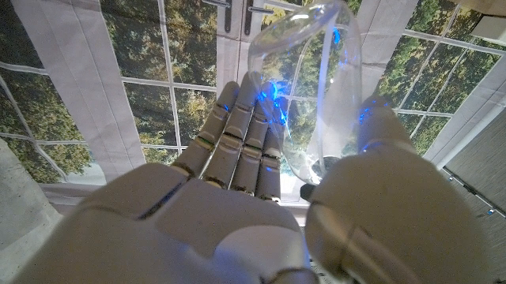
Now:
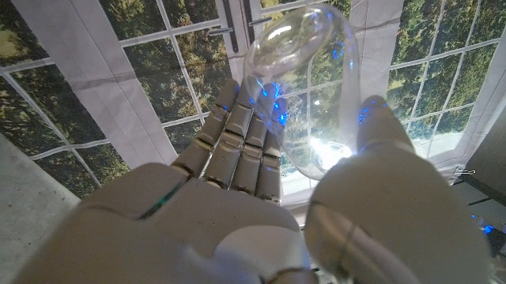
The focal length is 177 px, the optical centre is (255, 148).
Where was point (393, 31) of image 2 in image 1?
[377, 75]
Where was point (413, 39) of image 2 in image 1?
[391, 89]
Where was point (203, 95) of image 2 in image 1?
[179, 64]
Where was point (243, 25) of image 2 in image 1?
[242, 7]
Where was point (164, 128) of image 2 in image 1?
[124, 83]
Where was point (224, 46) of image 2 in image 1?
[215, 20]
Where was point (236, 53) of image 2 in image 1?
[226, 33]
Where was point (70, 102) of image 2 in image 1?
out of view
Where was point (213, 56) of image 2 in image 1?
[201, 26]
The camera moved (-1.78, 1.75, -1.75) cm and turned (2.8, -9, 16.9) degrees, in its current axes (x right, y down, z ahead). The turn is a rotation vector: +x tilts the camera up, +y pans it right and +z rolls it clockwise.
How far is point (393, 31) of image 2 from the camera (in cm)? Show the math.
In image 1: (377, 75)
Lens distortion: small, but non-square pixels can throw off triangulation
Depth by eye: about 50.0 cm
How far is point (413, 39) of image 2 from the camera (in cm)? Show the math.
In image 1: (391, 89)
Lens distortion: small, but non-square pixels can throw off triangulation
Depth by eye: about 52.2 cm
